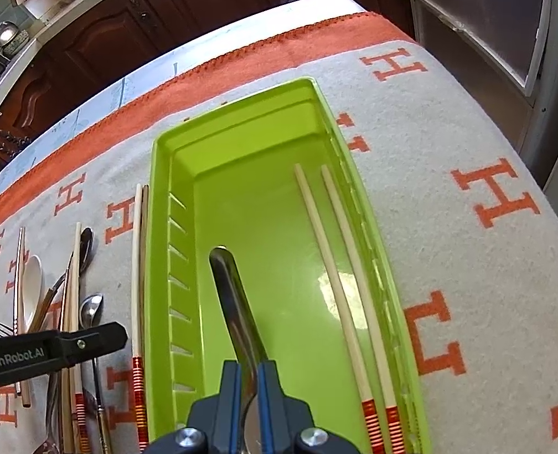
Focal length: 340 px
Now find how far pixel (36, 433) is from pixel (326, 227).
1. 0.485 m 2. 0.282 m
2

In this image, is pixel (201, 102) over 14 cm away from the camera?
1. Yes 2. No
1

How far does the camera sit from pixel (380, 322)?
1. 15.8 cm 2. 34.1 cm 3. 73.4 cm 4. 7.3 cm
1

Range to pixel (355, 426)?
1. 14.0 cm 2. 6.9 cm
1

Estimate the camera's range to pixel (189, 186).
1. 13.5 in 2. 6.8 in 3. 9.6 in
3

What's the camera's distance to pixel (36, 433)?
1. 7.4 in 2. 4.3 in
1

